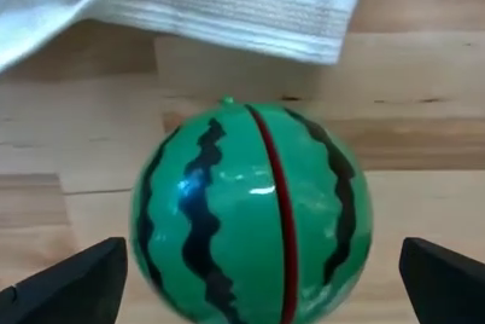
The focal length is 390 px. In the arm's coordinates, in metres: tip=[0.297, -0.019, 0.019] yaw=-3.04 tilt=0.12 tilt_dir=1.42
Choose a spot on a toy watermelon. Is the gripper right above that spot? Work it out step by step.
Toy watermelon: at (252, 220)
Where the gripper would land: (273, 258)
Offset right in the image ~ -0.007 m
Offset up in the image ~ 0.025 m
Image right, in the arm's axes = (cos(yaw), sin(yaw)) = (cos(-3.04), sin(-3.04)) = (-0.995, -0.101)
Image up, in the arm's axes = (-sin(yaw), cos(yaw)) = (0.101, -0.995)
Move = offset right * image right + offset up * image up = -0.007 * (-0.995, -0.101) + 0.025 * (0.101, -0.995) = (0.009, -0.024) m
New position = tip + move = (0.297, -0.019) + (0.009, -0.024) = (0.306, -0.043) m
Length of the move = sqrt(0.009**2 + (-0.024)**2) = 0.026 m
Lined up (within 0.02 m)? 0.026 >= 0.02, so no
